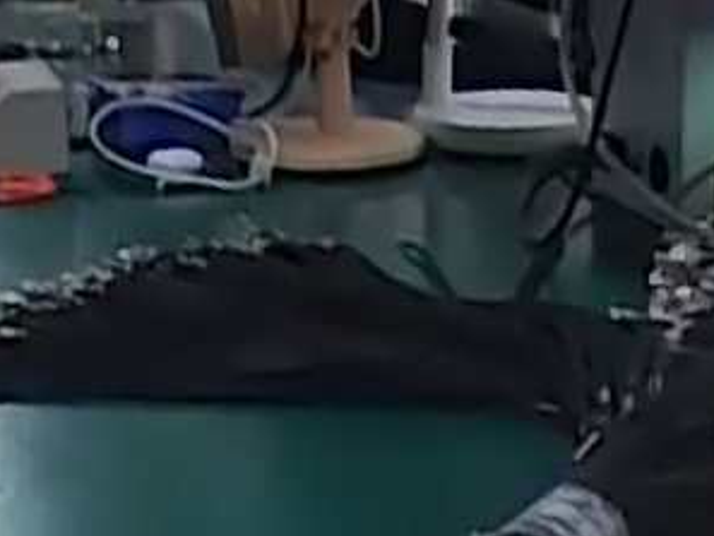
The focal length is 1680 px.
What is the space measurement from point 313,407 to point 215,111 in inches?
33.72

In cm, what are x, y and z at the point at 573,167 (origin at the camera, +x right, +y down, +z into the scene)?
(21.4, -10.0, 165.7)

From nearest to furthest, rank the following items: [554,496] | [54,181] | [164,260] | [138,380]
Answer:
[554,496], [138,380], [164,260], [54,181]

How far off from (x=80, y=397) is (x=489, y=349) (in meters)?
0.26

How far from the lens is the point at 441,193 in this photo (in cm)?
169.7

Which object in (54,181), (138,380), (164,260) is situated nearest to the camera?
(138,380)

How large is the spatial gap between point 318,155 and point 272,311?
662 millimetres

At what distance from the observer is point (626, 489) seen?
0.74m

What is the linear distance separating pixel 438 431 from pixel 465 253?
1.765 ft

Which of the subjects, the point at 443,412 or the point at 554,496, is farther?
the point at 443,412

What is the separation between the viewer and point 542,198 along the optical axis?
5.399 feet

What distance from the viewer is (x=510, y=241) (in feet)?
4.83

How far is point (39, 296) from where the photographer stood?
4.186 ft

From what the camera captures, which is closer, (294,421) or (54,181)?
(294,421)

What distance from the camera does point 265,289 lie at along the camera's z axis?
125.4 cm

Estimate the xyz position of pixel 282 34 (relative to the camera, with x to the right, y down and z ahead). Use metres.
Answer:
(-0.079, -0.252, 1.848)

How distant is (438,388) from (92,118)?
81.3cm

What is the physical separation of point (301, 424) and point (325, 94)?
1.06 meters

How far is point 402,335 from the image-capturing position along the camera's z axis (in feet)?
3.71

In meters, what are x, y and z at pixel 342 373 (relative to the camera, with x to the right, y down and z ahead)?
(-0.009, 0.069, 1.104)

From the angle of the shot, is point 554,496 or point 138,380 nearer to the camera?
point 554,496

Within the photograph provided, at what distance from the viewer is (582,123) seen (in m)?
1.69

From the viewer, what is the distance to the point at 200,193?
1.70 meters
